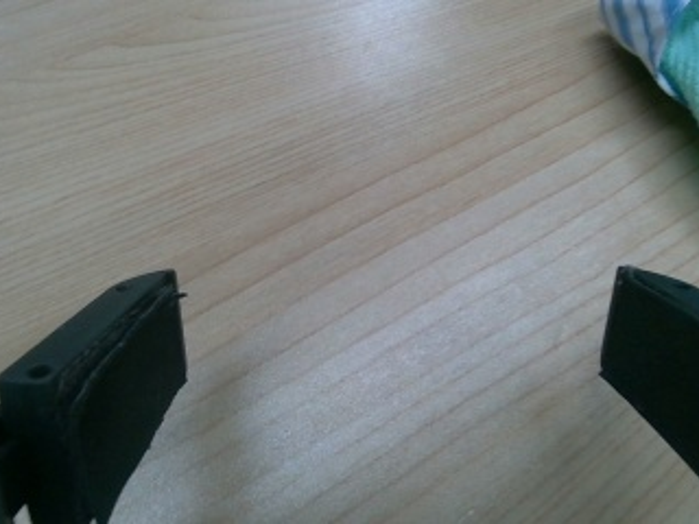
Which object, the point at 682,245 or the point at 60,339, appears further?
the point at 682,245

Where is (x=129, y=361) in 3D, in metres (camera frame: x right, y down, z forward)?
(-0.034, 0.015, 0.072)

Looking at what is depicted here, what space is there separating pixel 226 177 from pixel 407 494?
99 mm

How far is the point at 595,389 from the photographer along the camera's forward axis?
0.113 m

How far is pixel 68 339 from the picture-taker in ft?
0.214

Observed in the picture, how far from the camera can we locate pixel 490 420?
11.0 cm

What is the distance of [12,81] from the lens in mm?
164

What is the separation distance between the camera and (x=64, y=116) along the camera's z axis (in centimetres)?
15.6

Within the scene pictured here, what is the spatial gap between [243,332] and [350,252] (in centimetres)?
3.6

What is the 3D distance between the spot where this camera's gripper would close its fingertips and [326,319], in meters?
0.017

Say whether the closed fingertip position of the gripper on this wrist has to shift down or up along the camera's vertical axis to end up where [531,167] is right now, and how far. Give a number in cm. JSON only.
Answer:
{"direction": "up", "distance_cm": 3.6}

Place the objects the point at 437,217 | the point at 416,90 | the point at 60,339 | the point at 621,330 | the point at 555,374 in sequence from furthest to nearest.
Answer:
the point at 416,90 → the point at 437,217 → the point at 555,374 → the point at 621,330 → the point at 60,339

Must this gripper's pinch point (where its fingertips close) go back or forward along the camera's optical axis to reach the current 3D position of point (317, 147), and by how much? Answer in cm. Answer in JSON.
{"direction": "forward", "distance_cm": 3.5}

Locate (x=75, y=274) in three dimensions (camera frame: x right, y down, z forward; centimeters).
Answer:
(-7.5, 0.3, 12.8)

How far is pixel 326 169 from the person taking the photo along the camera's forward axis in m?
0.144

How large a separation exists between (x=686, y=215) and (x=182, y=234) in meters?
0.144

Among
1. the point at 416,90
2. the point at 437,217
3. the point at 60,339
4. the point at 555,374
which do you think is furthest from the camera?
the point at 416,90

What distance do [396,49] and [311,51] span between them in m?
0.031

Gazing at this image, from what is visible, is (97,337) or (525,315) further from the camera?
(525,315)

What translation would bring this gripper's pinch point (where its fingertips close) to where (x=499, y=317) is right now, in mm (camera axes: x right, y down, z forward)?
(30, 7, 8)

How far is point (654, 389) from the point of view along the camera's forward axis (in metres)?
0.082

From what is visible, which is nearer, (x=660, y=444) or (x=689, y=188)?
(x=660, y=444)

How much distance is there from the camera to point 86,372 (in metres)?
0.062

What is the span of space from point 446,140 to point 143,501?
0.416 ft

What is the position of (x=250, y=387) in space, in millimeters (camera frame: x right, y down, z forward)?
(-24, 30, 113)

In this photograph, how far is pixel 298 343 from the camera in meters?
0.118

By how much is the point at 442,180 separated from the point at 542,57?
0.067 meters
